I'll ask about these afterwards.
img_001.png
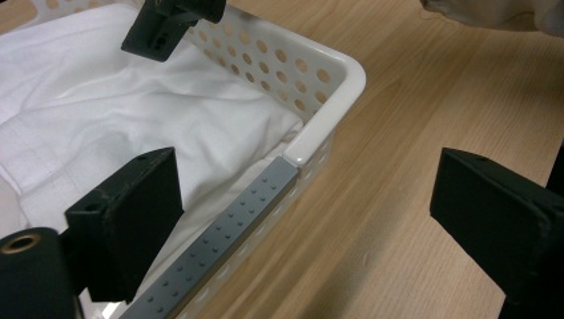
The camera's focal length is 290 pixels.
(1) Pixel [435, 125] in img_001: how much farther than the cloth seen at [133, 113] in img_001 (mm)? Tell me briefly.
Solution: 49 mm, approximately.
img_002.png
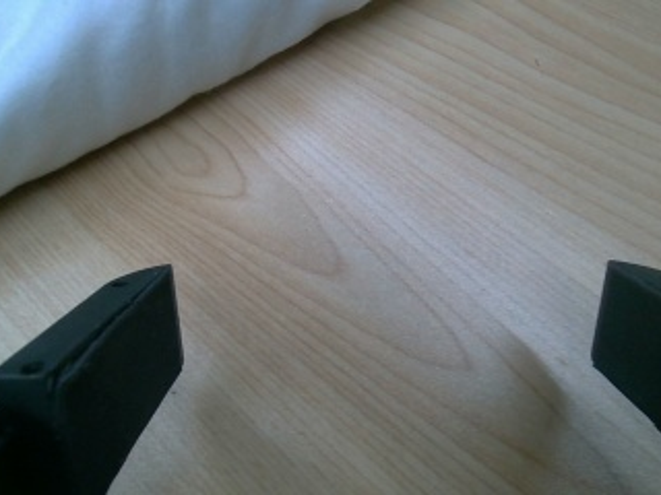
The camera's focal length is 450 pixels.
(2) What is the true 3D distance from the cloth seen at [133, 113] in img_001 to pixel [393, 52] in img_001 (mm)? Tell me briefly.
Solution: Best guess: 233 mm.
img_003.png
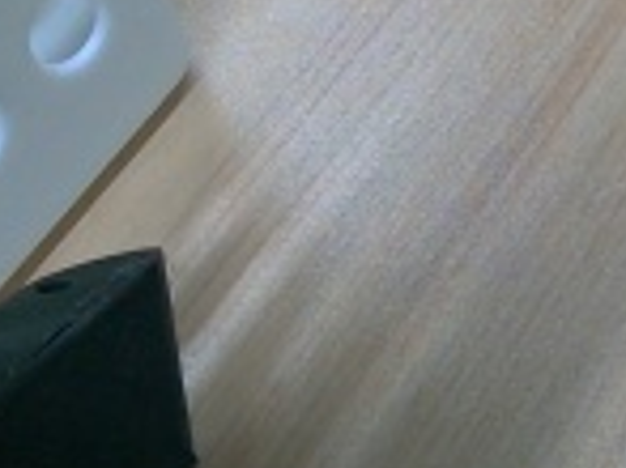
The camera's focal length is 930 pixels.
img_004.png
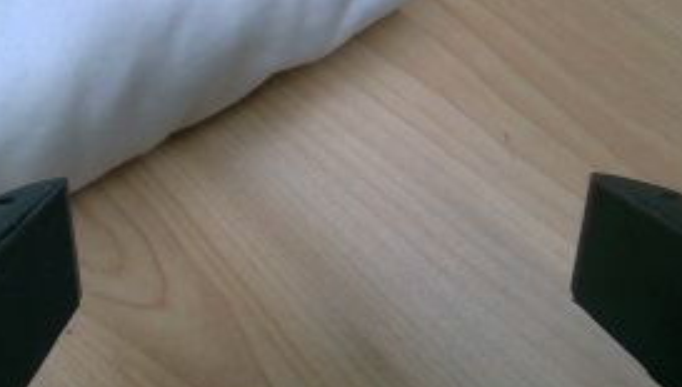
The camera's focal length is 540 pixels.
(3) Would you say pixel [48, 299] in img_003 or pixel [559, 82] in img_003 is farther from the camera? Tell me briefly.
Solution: My answer is pixel [559, 82] in img_003.
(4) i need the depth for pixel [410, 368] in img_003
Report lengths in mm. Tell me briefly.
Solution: Estimated at 100 mm.
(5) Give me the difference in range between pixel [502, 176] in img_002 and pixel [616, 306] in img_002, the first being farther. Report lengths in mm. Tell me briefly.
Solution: By about 51 mm.
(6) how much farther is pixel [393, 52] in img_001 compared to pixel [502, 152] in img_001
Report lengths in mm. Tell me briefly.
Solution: About 67 mm.
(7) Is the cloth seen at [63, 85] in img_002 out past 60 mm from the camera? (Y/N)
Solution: Y
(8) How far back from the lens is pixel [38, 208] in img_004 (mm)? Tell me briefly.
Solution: Close to 74 mm.
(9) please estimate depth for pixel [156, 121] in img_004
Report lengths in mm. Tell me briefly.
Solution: Estimated at 124 mm.
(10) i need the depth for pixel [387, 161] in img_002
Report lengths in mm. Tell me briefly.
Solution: Estimated at 134 mm.
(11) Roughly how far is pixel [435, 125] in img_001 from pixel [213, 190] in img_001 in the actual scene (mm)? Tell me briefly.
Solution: Just about 175 mm.
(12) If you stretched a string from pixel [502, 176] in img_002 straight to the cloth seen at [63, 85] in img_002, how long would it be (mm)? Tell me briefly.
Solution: Looks like 119 mm.
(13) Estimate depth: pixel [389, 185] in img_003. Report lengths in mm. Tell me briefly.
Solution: About 112 mm.
